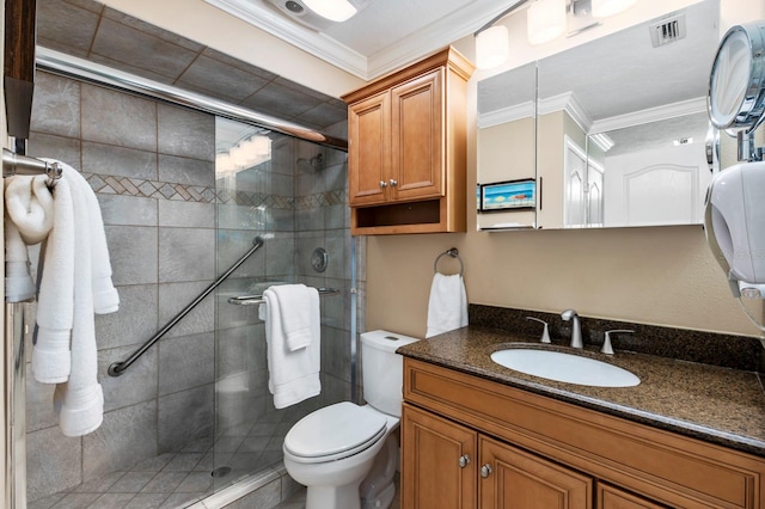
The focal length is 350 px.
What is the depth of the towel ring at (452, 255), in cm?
186.2
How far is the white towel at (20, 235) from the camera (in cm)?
69.6
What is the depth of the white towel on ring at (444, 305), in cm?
179.0
